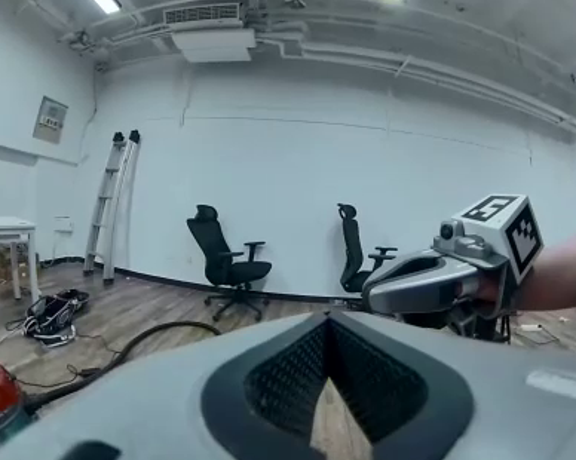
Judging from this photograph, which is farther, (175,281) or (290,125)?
(175,281)

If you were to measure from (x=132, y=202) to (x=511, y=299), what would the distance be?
11.318ft

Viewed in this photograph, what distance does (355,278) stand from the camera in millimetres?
2088

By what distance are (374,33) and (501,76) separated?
6.270 ft

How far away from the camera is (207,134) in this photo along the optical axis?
2579mm

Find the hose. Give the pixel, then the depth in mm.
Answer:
(143,336), 1567 mm

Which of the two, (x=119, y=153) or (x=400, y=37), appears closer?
(x=400, y=37)

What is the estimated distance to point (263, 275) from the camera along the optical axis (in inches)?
87.46

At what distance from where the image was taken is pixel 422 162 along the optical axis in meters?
2.330

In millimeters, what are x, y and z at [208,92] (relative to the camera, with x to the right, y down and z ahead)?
(-1071, -1731, 2548)

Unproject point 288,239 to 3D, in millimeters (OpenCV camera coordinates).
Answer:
(7, 110, 2552)

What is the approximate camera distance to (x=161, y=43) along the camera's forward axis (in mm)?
2303

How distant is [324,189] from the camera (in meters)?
2.472

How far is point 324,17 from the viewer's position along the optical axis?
1.779 metres

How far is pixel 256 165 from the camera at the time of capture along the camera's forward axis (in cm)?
253.7

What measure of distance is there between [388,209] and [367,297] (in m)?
2.482

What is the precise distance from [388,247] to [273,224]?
4.405 feet
